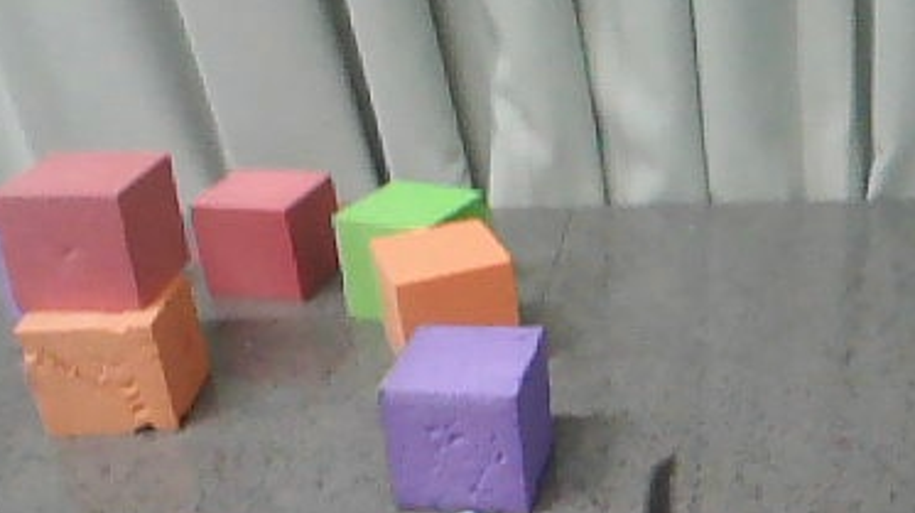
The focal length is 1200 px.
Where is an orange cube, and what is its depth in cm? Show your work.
Position in the image: (445, 273)
Opposite edges: (383, 295), (512, 267)
Apparent span = √((512 - 383)² + (295 - 267)²) = 132 px
Actual span ≈ 6.4 cm
Distance from the camera = focal length · actual span / apparent span = 1200 · 6.4 / 132 = 58.2 cm
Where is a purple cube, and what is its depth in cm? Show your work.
Position in the image: (467, 393)
Opposite edges: (383, 419), (550, 419)
Apparent span = 550 - 383 = 167 px
Actual span ≈ 7.3 cm
Distance from the camera = focal length · actual span / apparent span = 1200 · 7.3 / 167 = 52.5 cm
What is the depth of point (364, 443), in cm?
56.7
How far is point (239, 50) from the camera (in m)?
0.787
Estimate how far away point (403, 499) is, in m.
0.516
